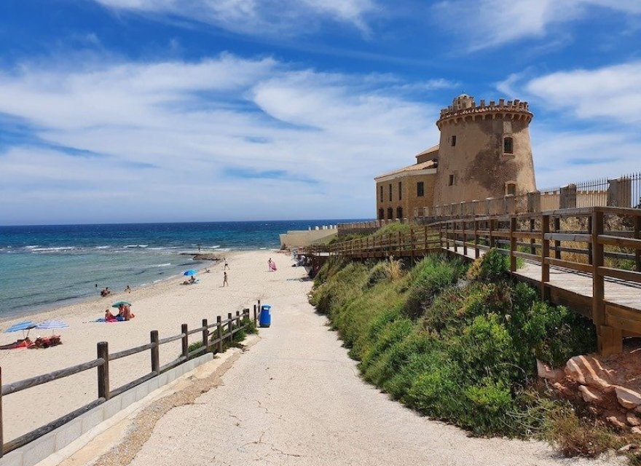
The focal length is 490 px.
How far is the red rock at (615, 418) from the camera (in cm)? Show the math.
Endpoints: (603, 416), (627, 423)
Physical size ≈ 26.4 cm
Apparent size = √((627 − 603)² + (423 − 416)²) = 25 px
Depth = focal length × physical size ÷ apparent size = 490 × 26.4 ÷ 25 = 517.4 cm
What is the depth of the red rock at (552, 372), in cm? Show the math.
Endpoints: (536, 364), (564, 376)
Physical size ≈ 39.9 cm
Apparent size = √((564 − 536)² + (376 − 364)²) = 30 px
Depth = focal length × physical size ÷ apparent size = 490 × 39.9 ÷ 30 = 651.7 cm
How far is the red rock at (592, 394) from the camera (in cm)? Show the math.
Endpoints: (578, 388), (602, 400)
Physical size ≈ 31.2 cm
Apparent size = √((602 − 578)² + (400 − 388)²) = 27 px
Depth = focal length × physical size ÷ apparent size = 490 × 31.2 ÷ 27 = 566.2 cm
